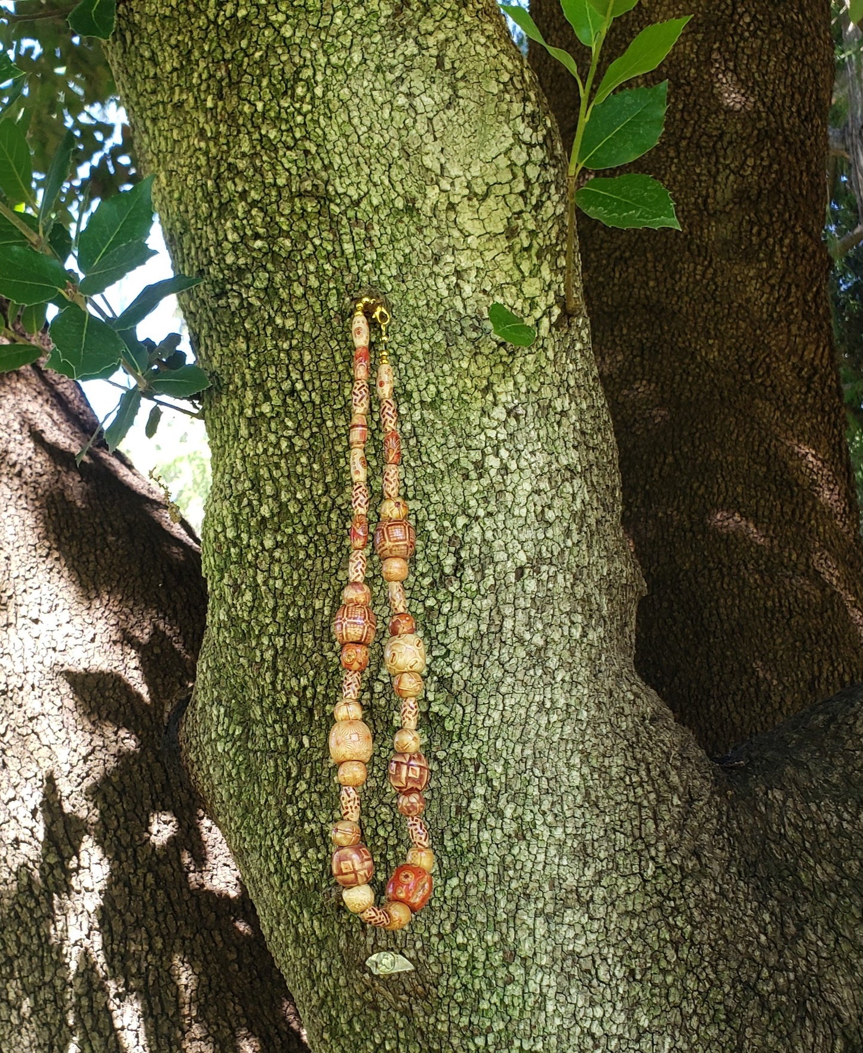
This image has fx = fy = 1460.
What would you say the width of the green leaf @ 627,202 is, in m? About 0.023 m.
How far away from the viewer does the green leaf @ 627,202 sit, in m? About 0.627 m.
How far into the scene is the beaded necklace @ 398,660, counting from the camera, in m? About 0.629 m.
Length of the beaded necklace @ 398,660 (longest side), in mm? About 272 mm.
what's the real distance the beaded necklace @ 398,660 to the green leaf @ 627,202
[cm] About 22.0 cm.
